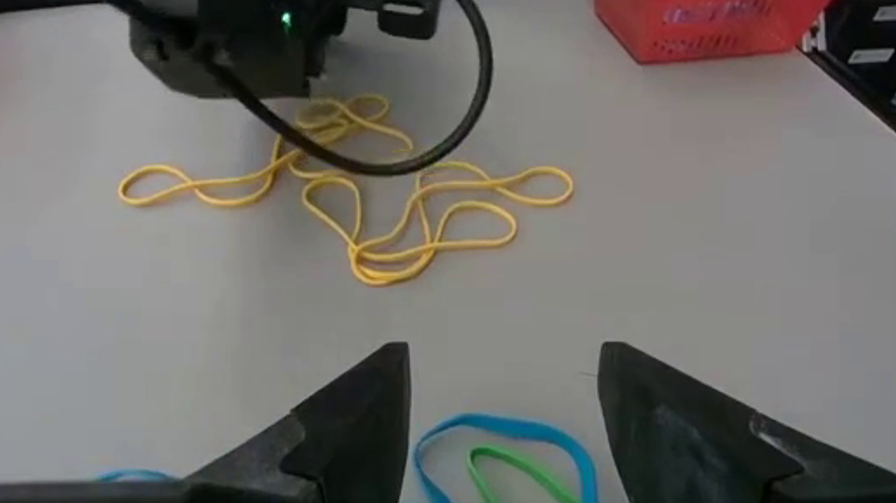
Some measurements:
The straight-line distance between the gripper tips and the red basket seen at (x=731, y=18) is 37.9 cm.
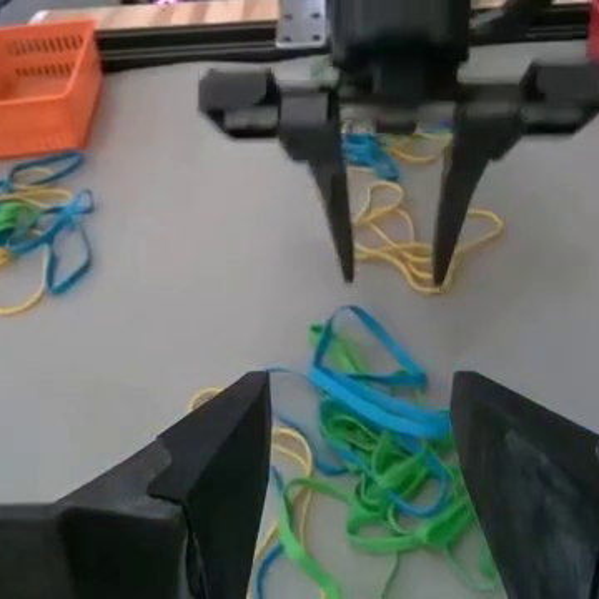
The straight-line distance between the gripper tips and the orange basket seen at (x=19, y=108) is 43.1 cm.
